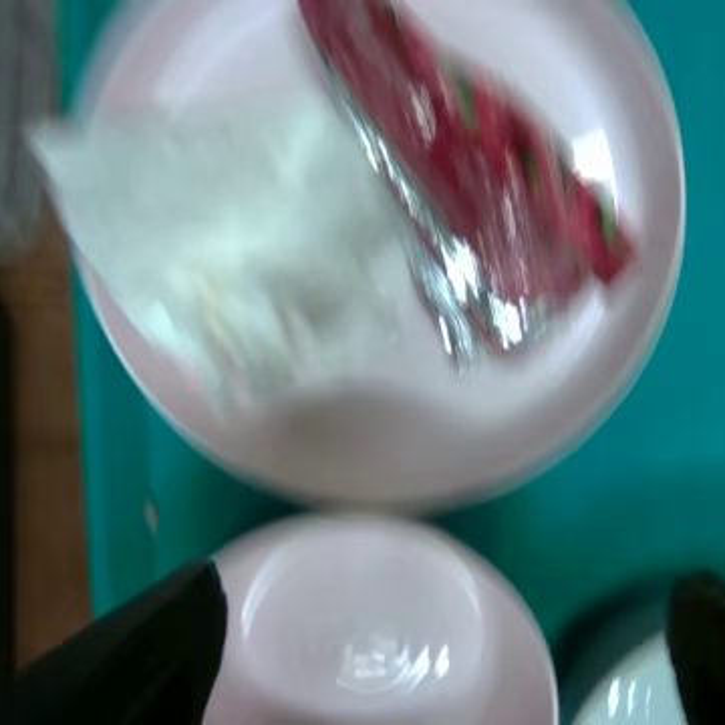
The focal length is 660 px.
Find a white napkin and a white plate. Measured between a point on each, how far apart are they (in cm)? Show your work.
White napkin: pixel (236, 224), depth ≈ 20.4 cm
White plate: pixel (423, 440), depth ≈ 21.9 cm
Offset in the image plane ≈ 9.0 cm
Depth offset = 21.9 - 20.4 = 1.5 cm
Straight-line distance = √(offset in the image plane² + depth offset²) = √(9.0² + 1.5²) = 9.1 cm
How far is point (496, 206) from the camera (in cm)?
18.3
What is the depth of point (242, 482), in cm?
22.7
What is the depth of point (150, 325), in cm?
20.0
